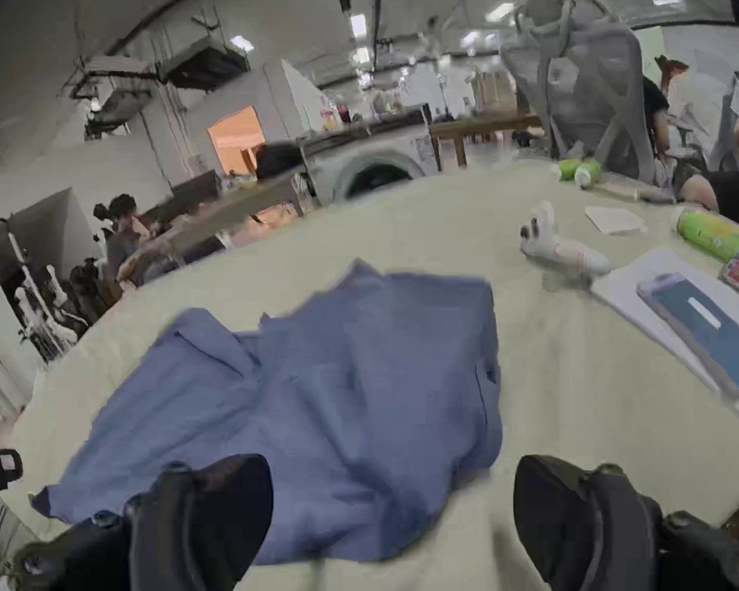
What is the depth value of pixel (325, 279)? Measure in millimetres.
around 460 millimetres
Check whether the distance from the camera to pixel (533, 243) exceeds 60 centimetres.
nope
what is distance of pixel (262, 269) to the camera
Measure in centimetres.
around 63.1 centimetres
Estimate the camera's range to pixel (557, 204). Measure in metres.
around 0.463 metres
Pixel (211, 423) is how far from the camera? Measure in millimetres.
around 246 millimetres
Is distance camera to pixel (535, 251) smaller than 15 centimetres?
nope
